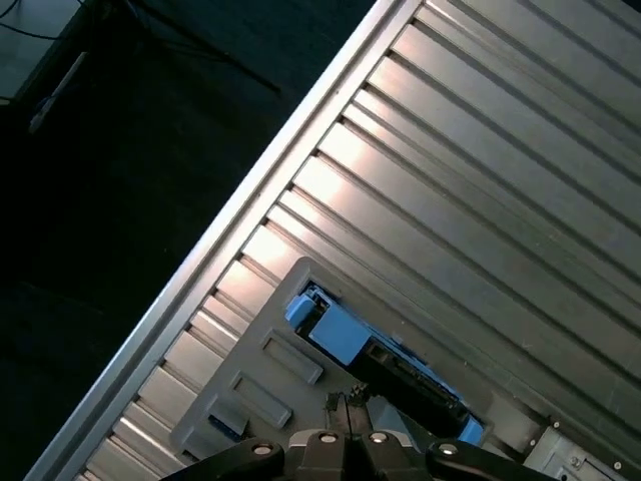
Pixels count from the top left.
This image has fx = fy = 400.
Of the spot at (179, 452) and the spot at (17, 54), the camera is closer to the spot at (179, 452).
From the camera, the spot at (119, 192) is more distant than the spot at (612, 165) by 784 mm.
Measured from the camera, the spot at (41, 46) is 1061 mm away.
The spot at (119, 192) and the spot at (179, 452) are 1009 mm apart.
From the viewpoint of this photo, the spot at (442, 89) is 372 mm away.
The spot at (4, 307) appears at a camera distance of 1145 mm.
